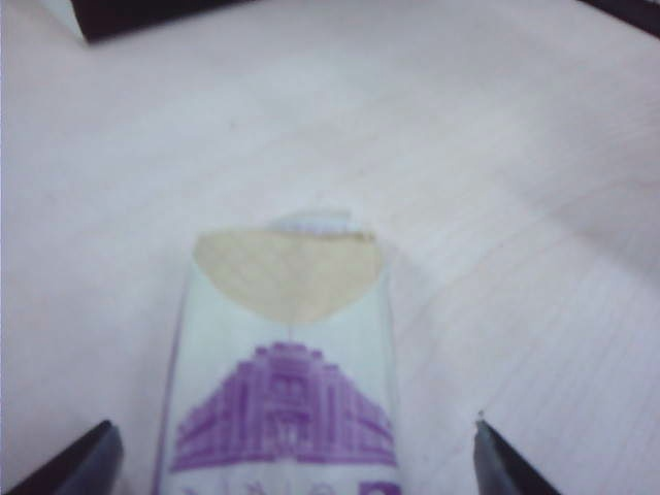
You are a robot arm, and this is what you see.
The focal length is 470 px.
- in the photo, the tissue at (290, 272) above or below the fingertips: above
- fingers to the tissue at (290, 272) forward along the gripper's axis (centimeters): 4
